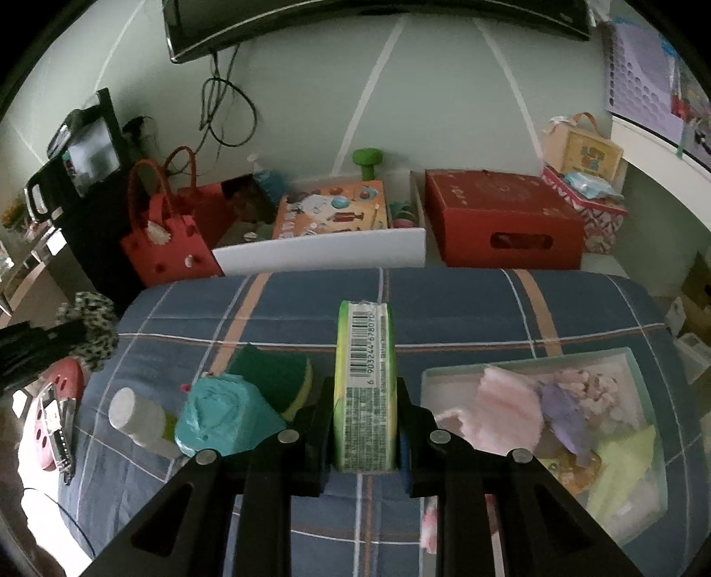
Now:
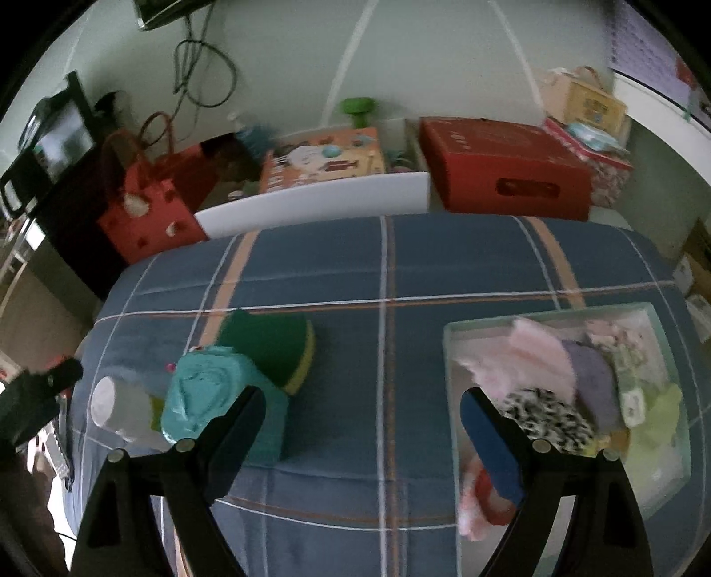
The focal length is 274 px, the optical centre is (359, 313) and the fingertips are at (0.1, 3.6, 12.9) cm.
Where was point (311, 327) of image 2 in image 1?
[310, 366]
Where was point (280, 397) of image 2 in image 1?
[278, 422]
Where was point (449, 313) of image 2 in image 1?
[430, 360]
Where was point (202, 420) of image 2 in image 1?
[212, 432]
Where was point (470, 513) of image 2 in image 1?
[430, 529]
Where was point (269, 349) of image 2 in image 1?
[273, 381]
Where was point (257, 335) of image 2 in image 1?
[263, 368]
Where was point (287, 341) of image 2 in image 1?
[289, 376]
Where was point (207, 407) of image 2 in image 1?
[218, 422]
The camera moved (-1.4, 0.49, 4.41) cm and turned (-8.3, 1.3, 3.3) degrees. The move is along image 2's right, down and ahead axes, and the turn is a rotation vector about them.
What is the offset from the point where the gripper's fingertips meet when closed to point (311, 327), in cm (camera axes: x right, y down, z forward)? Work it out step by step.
Same point in image 1: (310, 366)
Lens distortion: small
Corrected for the turn = (310, 366) rotated by (8.3, -1.3, -3.3) degrees = (306, 329)
Disparity in x = 306 - 311 = -5 px, too small to triangulate
Estimated depth: about 26.7 cm
Right of the camera = (x - centre x) * depth / focal length = (311 - 359) * 26.7 / 274 = -4.7 cm
Down from the camera = (y - centre y) * depth / focal length = (327 - 313) * 26.7 / 274 = 1.4 cm
Offset = (right, down, depth) - fingertips = (-4.7, 1.4, 26.7) - (0.1, 3.6, 12.9) = (-4.8, -2.2, 13.8) cm
Would the fingertips close on that exact spot? no
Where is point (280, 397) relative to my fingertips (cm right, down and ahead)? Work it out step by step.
Same point in image 1: (278, 422)
Lens distortion: too large to triangulate
Estimated depth: about 22.0 cm
Right of the camera: about -6.8 cm
Down from the camera: about 7.3 cm
Offset = (right, down, depth) - fingertips = (-6.8, 7.3, 22.0) - (0.1, 3.6, 12.9) = (-6.9, 3.7, 9.1) cm
Would the fingertips close on that exact spot? no
